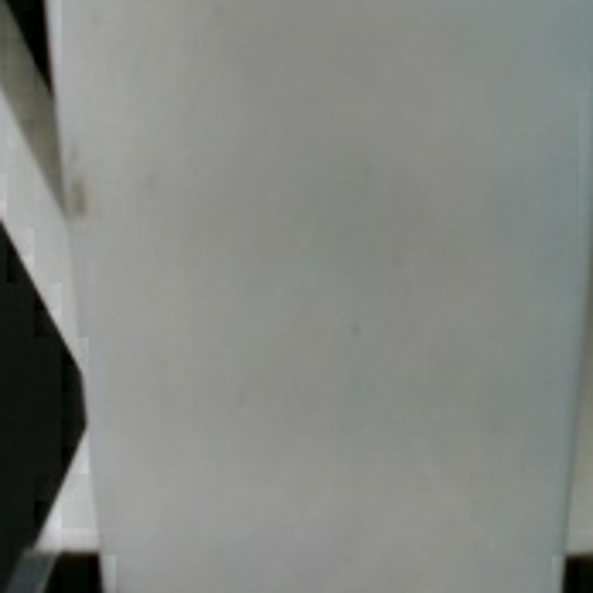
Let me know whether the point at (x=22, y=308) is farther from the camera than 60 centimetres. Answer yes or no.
no
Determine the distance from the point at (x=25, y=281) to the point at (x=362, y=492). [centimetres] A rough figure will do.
approx. 21 centimetres
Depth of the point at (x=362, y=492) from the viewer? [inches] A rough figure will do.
approx. 3 inches
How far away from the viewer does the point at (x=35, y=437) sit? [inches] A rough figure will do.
approx. 10 inches
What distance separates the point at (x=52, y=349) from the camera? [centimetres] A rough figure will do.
approx. 24 centimetres
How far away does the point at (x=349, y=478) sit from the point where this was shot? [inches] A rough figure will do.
approx. 3 inches
